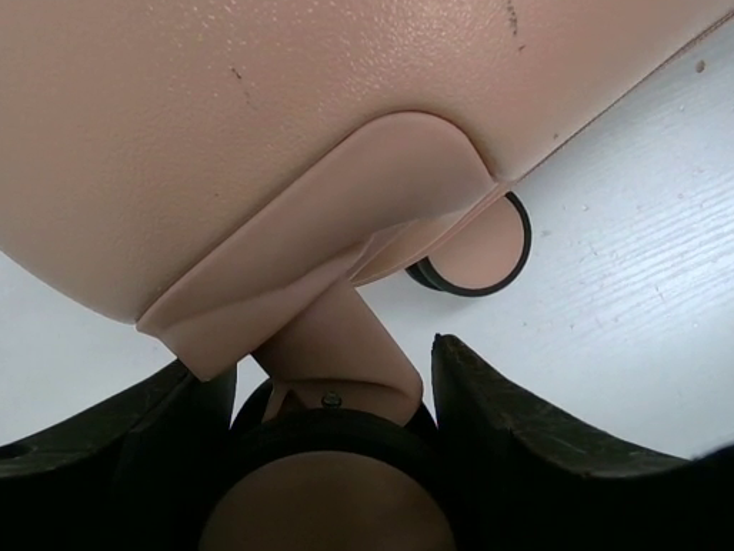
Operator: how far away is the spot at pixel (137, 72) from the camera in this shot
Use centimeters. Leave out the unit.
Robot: 8.2
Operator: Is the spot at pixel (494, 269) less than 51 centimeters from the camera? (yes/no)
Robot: Yes
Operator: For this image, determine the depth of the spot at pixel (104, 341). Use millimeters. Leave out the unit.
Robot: 336
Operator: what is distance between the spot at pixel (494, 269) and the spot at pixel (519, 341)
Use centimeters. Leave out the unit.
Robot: 7.2
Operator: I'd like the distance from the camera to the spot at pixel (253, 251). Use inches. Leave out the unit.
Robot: 3.7
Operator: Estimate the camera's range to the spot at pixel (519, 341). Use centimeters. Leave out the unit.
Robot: 31.2
